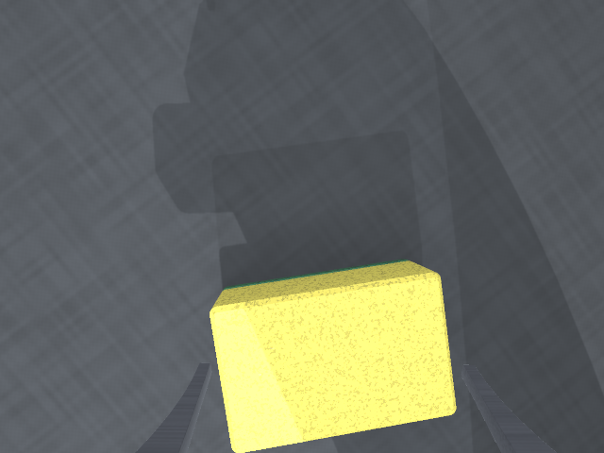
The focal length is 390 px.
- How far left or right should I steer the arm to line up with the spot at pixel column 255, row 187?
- 3.4cm left or so.
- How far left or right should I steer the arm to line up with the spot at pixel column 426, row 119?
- 5.2cm right or so.
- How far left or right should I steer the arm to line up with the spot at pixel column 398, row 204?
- 3.9cm right or so.
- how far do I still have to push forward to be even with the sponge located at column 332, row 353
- Approx. 4.0cm.
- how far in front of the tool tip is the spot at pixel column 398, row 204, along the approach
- 9.9cm more.
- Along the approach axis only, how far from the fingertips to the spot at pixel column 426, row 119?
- 11.3cm ahead.
